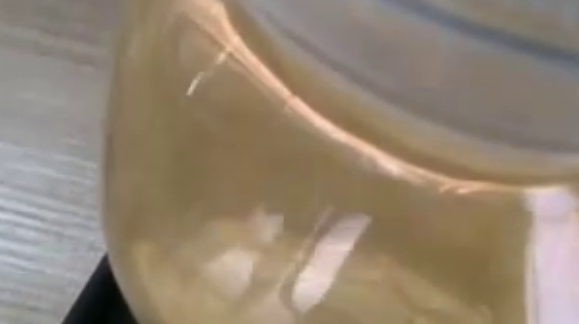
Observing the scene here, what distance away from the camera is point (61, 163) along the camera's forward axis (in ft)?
0.752

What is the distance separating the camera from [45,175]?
227 mm

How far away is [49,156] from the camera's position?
230mm

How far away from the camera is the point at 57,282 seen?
213 millimetres

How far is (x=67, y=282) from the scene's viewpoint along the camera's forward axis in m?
0.212
